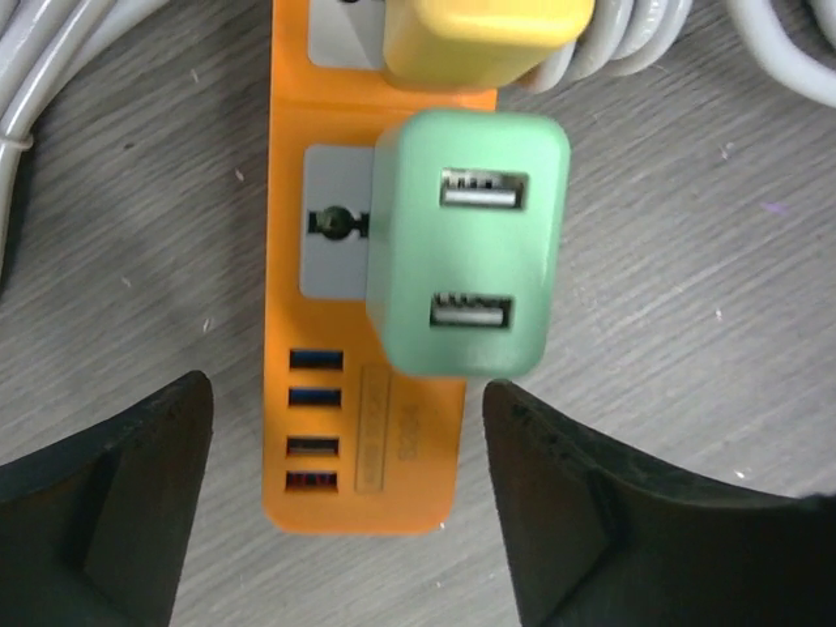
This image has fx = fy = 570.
Prompt: Moving the orange socket strip at (x=365, y=482) so it sits at the yellow plug at (x=460, y=45): farther from the camera, or closer to the camera?
Response: closer

Prompt: Taking the teal plug at (x=472, y=166) as the starting point, is the orange socket strip at (x=365, y=482) up or down in the frame?
Response: down

Prompt: To get the orange socket strip at (x=365, y=482) onto the yellow plug at (x=460, y=45), is the required image direction down or up?
Response: up

Prompt: Does the hand show up to the left of the yellow plug at (x=460, y=45) in the frame?
Response: yes

Prompt: Benchmarked against the teal plug at (x=472, y=166), is the orange socket strip at (x=365, y=482) farther or closer from the viewer's standpoint?
Response: farther

